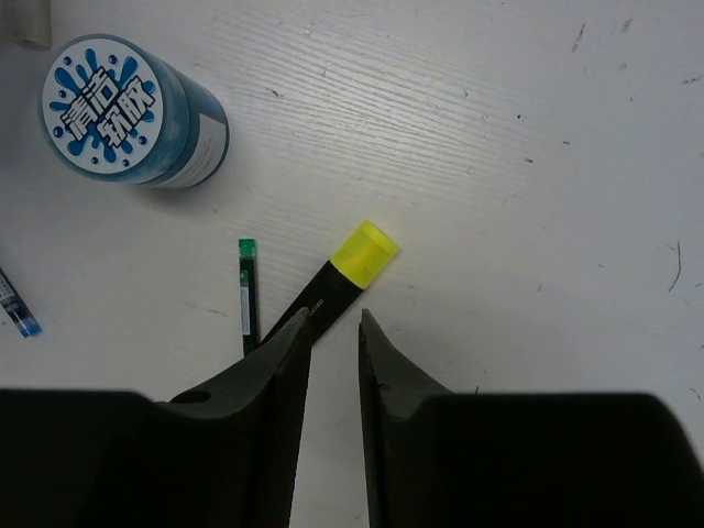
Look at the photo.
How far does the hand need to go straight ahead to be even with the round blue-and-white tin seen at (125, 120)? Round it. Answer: Roughly 9 centimetres ahead of the tips.
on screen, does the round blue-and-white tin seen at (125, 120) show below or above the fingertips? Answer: The round blue-and-white tin seen at (125, 120) appears above the fingertips in the image.
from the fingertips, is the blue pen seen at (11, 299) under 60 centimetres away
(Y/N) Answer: Y
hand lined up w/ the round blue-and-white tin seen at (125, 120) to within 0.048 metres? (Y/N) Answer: N
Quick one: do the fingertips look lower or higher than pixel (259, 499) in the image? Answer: In the image, the fingertips appear higher than pixel (259, 499).
